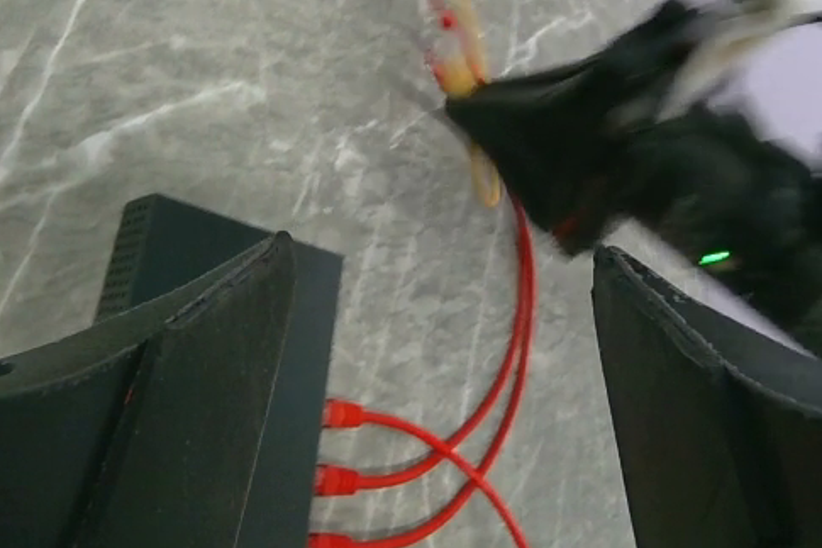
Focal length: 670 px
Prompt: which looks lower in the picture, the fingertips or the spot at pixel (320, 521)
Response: the spot at pixel (320, 521)

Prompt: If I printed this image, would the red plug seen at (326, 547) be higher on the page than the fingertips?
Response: no

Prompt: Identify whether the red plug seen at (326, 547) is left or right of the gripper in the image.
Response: left

